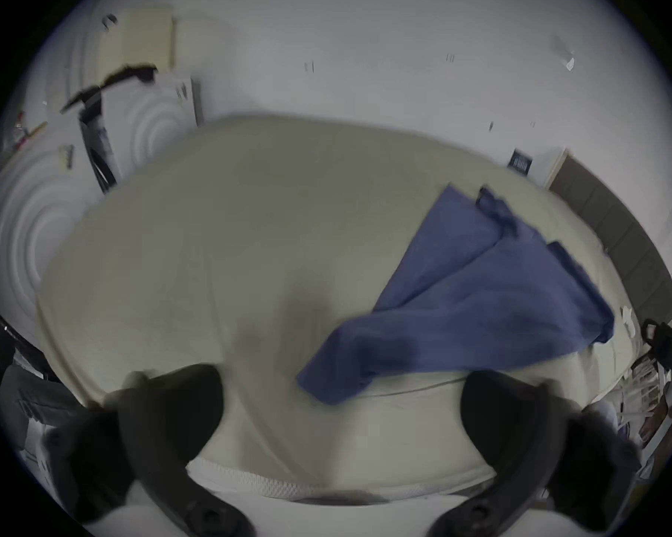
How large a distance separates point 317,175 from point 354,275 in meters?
0.22

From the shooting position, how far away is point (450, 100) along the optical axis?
0.71m

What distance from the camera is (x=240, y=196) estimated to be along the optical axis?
295 mm

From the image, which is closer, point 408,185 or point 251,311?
point 251,311

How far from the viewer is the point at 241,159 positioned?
0.38m

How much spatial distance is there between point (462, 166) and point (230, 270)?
0.69 meters

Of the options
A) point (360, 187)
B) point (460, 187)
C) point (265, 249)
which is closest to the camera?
point (265, 249)

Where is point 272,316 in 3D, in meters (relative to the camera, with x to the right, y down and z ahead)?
(-0.059, 0.044, 0.186)

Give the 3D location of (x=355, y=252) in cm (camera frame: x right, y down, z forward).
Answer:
(2.3, -1.9, 24.7)

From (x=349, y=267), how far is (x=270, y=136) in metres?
0.48

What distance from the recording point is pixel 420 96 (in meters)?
0.74

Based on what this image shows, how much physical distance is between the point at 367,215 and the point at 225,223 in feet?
0.65

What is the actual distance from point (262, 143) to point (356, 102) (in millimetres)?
666

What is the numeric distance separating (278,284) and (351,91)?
3.372 feet

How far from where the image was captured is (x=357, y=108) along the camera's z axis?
0.83 m

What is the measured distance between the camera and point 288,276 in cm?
21.5

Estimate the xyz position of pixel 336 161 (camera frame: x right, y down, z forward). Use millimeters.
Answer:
(0, -219, 399)

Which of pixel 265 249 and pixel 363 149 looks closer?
pixel 265 249

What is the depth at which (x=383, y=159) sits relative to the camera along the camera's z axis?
0.44 metres

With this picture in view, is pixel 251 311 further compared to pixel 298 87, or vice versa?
pixel 298 87

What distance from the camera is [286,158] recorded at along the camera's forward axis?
39.1 cm

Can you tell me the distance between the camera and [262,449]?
112mm

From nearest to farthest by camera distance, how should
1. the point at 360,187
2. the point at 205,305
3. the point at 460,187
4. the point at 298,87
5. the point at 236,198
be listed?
the point at 205,305
the point at 236,198
the point at 360,187
the point at 460,187
the point at 298,87
